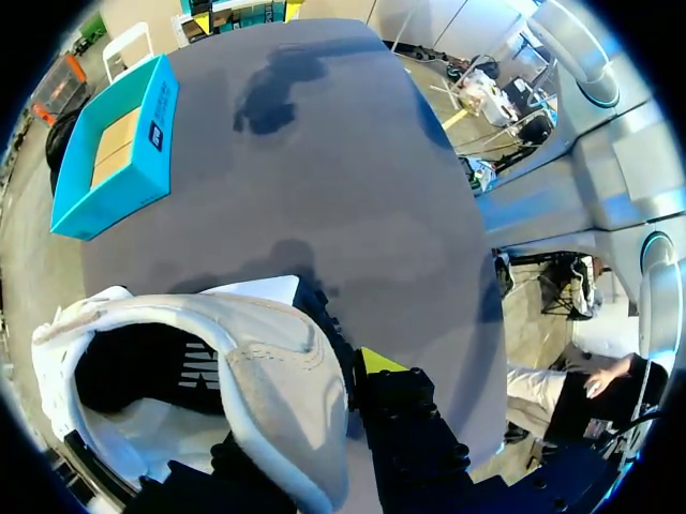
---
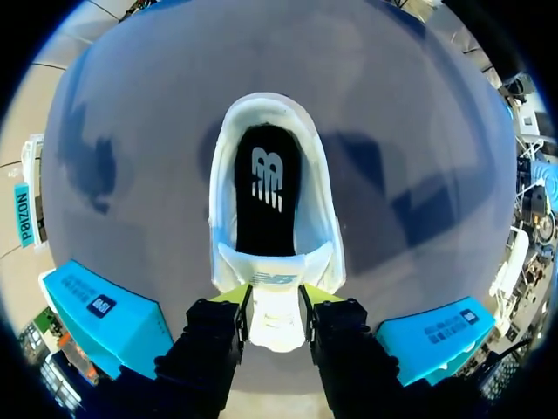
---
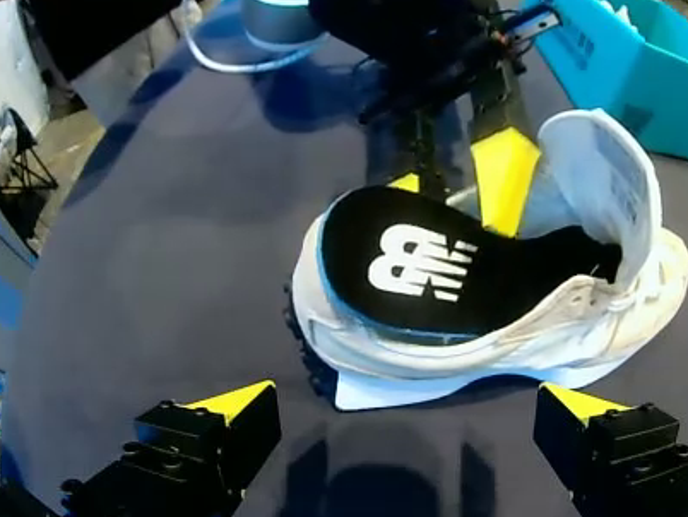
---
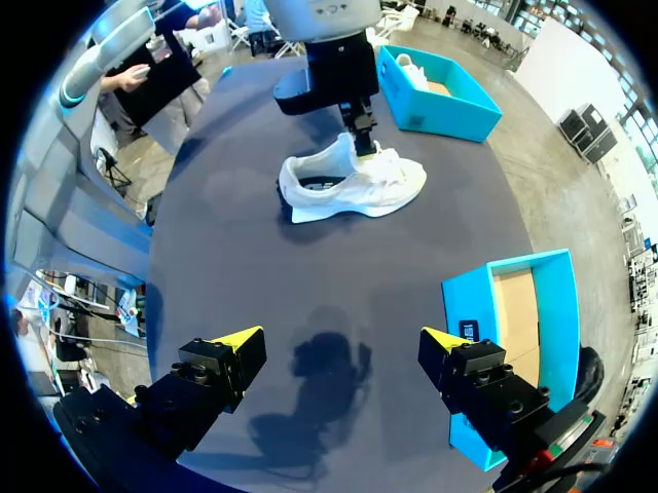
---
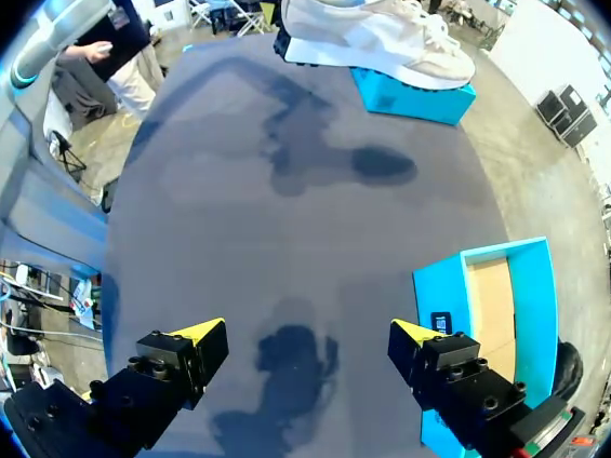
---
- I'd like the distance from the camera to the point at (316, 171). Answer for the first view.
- 15.5 inches
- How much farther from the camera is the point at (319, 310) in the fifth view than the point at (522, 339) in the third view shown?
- 8.4 inches
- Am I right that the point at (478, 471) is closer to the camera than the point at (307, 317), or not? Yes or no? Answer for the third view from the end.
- No
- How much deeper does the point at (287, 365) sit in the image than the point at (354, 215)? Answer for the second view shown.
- 2.7 inches
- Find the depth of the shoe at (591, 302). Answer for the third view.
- 5.2 inches
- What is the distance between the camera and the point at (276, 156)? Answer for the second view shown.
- 6.2 inches
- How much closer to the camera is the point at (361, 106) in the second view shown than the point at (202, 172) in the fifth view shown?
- 9.8 inches
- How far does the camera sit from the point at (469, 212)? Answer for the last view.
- 17.1 inches
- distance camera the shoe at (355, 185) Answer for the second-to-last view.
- 13.1 inches
